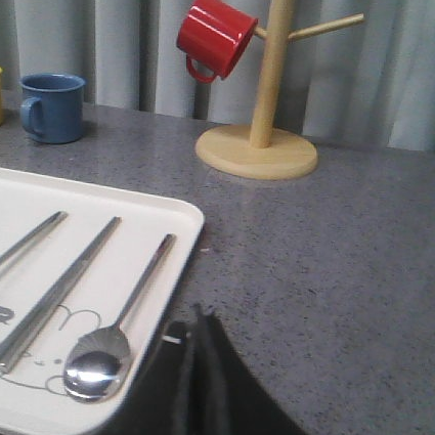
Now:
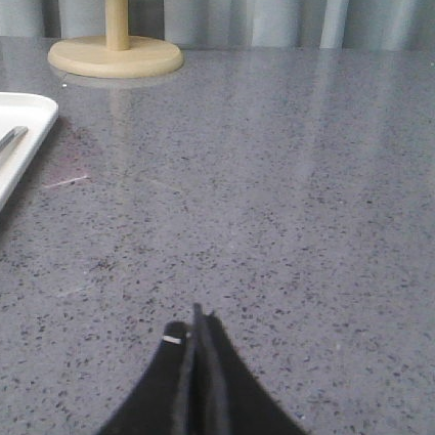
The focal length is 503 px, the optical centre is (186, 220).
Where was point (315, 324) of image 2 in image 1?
out of view
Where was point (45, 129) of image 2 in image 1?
[191, 241]
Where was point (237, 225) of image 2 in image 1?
[355, 386]
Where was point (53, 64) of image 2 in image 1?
[200, 156]
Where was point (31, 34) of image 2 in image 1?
[182, 113]
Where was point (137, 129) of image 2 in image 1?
[269, 247]
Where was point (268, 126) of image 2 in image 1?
[395, 261]
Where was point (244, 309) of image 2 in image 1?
out of view
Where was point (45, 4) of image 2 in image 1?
[198, 89]
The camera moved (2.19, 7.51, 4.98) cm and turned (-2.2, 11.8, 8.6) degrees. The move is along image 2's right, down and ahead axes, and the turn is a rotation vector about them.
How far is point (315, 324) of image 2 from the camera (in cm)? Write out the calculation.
In image 1: out of view, so can't triangulate
Depth by eye: about 21.5 cm
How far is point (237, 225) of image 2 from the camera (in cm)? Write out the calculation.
In image 1: (355, 386)
Lens distortion: small
Without the rotation = (355, 386) rotated by (2.2, -11.8, -8.6) degrees = (265, 339)
Shift in y = 339 - 225 = 114 px
Pixels from centre = 339 - 220 = 119 px
Depth = (focal length * move down - pixels from centre * move ahead) / shift = (503 * 7.51 - 119 * 4.98) / 114 = (3777.53 - 592.62) / 114 = 3184.91 / 114 = 27.9 cm
